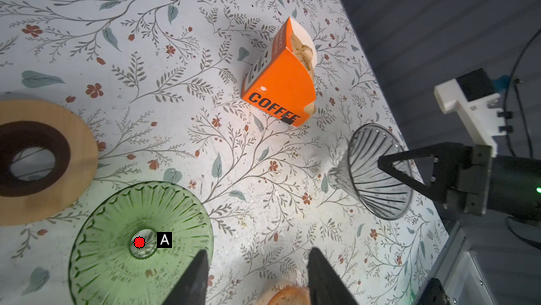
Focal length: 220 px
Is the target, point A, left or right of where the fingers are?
left
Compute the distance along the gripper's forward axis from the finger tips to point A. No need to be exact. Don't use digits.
ninety-five millimetres
